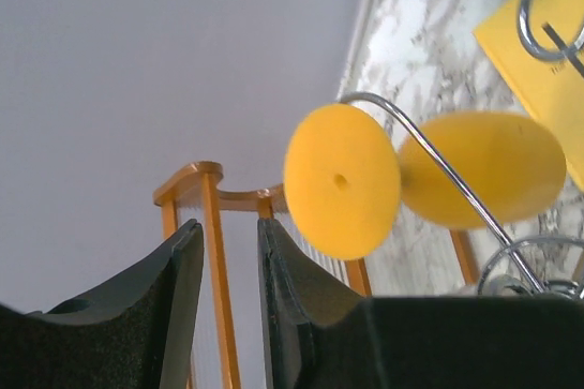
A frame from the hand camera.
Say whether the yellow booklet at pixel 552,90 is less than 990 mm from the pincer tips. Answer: yes
